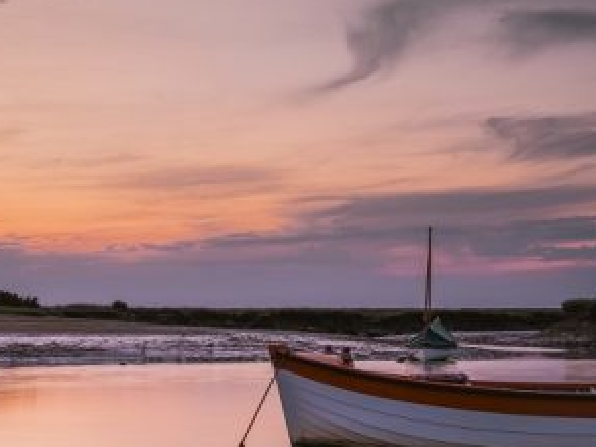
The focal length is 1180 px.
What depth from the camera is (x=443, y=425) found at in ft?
66.6

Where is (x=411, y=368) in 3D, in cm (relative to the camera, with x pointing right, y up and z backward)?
(431, -553, -4519)

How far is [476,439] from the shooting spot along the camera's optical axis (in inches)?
802

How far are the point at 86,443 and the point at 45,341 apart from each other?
121 ft

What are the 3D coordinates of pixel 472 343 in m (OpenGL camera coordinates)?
(10.33, -7.15, -70.36)

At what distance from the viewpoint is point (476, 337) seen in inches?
3157

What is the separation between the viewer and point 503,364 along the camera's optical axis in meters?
49.0

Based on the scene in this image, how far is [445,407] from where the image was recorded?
20.2 m

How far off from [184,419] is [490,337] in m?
55.6

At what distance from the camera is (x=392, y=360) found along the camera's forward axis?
51948mm

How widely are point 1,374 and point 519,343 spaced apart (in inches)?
1491

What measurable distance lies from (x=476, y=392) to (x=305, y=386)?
115 inches

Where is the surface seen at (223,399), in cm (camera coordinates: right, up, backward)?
(-198, -466, -3125)

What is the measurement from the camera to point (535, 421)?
66.2 ft

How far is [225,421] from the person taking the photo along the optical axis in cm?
2612

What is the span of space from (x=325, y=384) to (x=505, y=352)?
41.0 metres

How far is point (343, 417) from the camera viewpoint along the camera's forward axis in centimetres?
2037
